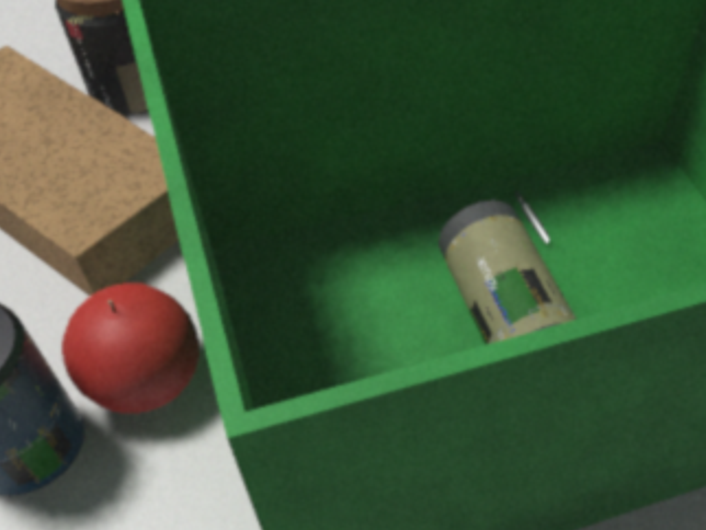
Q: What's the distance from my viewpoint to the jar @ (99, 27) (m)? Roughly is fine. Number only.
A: 0.67
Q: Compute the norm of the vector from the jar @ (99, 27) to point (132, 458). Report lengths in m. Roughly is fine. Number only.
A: 0.35
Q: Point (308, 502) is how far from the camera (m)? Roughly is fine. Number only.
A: 0.34
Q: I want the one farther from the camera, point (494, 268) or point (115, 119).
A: point (115, 119)
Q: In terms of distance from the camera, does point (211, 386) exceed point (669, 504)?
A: Yes
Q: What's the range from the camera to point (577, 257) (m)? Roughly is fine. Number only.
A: 0.61
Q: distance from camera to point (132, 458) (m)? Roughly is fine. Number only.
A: 0.53
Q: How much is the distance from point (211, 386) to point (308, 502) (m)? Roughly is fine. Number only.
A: 0.23
